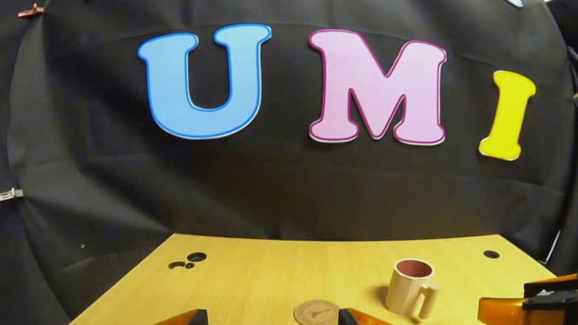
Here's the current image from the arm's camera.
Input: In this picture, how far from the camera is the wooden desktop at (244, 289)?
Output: 48.8 cm
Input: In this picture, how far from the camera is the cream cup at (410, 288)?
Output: 37.6 cm
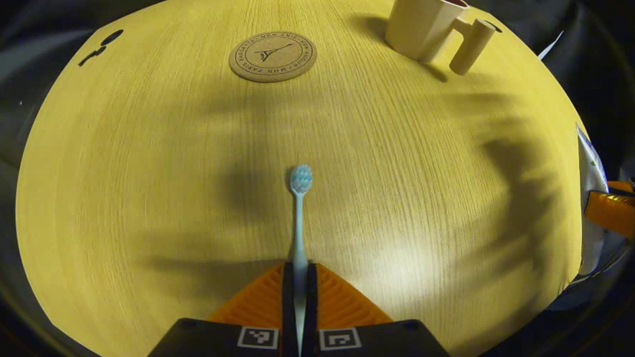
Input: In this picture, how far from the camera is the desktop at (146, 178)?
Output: 15.6 cm
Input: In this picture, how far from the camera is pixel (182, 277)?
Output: 13.6 cm
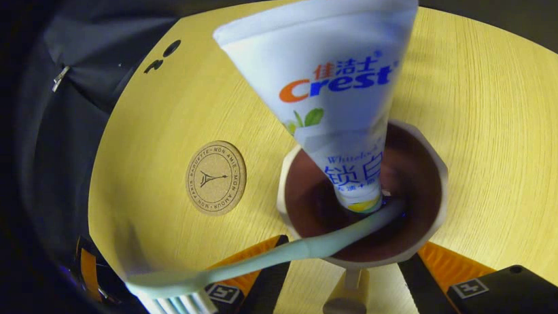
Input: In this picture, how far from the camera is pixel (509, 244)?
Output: 9.6 cm
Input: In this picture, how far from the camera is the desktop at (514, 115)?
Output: 11.6 cm
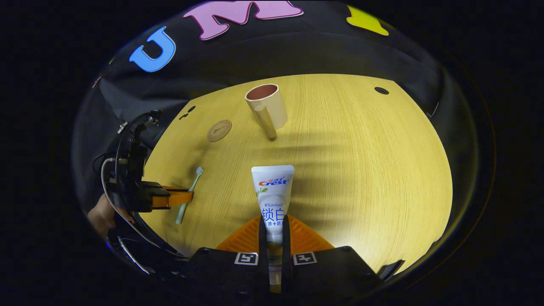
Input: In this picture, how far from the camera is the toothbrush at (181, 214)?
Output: 26.0 cm
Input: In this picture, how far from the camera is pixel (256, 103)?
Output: 26.0 cm
